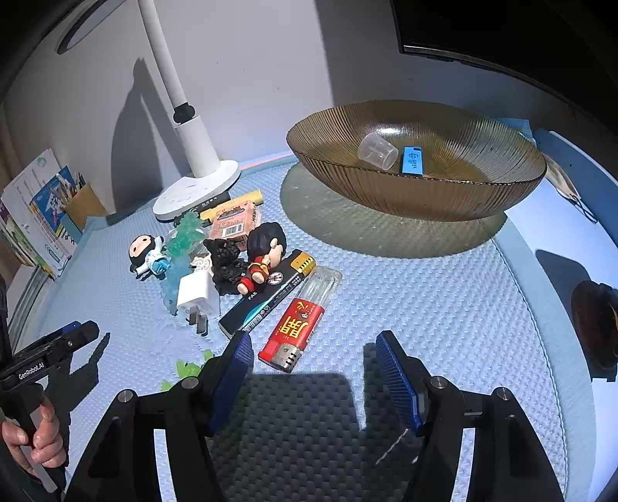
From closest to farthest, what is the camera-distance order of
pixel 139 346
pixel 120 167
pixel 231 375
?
pixel 231 375 < pixel 139 346 < pixel 120 167

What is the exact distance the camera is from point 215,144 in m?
0.364

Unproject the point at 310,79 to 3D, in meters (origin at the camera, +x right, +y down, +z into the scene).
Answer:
(-0.001, -0.306, 0.285)

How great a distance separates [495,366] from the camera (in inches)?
4.05

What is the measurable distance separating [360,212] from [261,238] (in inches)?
3.91

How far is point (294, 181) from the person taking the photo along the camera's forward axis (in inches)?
10.91

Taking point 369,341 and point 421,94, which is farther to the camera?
point 421,94

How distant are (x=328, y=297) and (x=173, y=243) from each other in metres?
0.141

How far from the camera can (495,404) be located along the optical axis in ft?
0.176

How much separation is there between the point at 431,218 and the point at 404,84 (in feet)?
1.006

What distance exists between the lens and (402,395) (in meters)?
0.076

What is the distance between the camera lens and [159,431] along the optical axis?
0.113 m

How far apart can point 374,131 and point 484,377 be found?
0.320 metres

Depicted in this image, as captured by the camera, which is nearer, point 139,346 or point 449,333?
point 449,333

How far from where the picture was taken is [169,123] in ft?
1.059

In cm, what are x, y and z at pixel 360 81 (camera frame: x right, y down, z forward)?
(8.0, -30.6, 28.4)

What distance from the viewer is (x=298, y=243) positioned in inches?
8.02

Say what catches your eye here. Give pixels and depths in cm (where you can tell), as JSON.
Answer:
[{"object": "dark monitor", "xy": [502, 34]}, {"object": "black-hooded figurine", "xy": [148, 254], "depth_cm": 20.9}, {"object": "black box", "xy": [267, 297], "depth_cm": 15.8}, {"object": "amber ribbed bowl", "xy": [417, 192], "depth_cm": 12.3}, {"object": "blue USB stick", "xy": [412, 161], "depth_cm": 24.1}, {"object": "white plug", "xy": [197, 295], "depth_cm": 15.2}]
